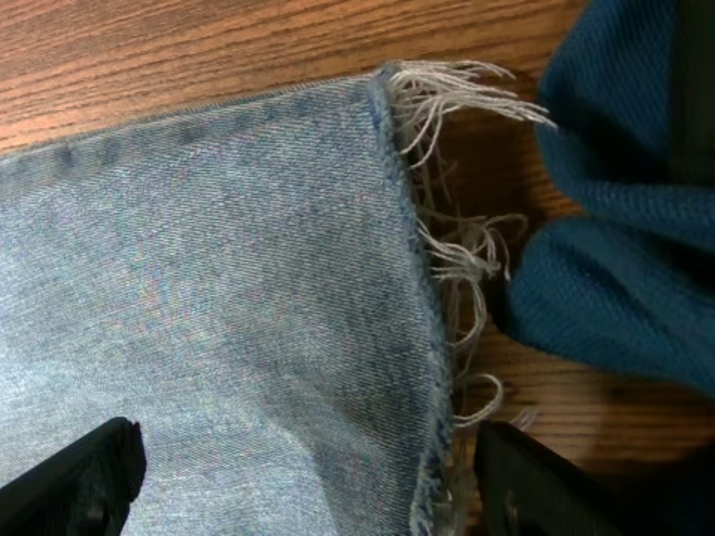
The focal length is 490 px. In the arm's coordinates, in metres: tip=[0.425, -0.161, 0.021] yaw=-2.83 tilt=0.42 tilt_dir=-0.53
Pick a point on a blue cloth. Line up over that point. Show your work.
Blue cloth: pixel (650, 288)
Where the gripper would land: (334, 404)
Gap right in the image ≈ 0.050 m
Gap up in the image ≈ 0.035 m
Image right, in the arm's axes = (cos(yaw), sin(yaw)) = (cos(-2.83), sin(-2.83)) = (-0.952, -0.307)
Image up, in the arm's axes = (-sin(yaw), cos(yaw)) = (0.307, -0.952)
Move = gap right × image right + gap up × image up = 0.050 × (-0.952, -0.307) + 0.035 × (0.307, -0.952) = (-0.037, -0.049) m
Goal = tip + move = (0.425, -0.161) + (-0.037, -0.049) = (0.388, -0.210) m
Length of the move = √((-0.037)² + (-0.049)²) = 0.061 m
Lined up before moving (within 0.02 m)? 0.061 ≥ 0.02, so no
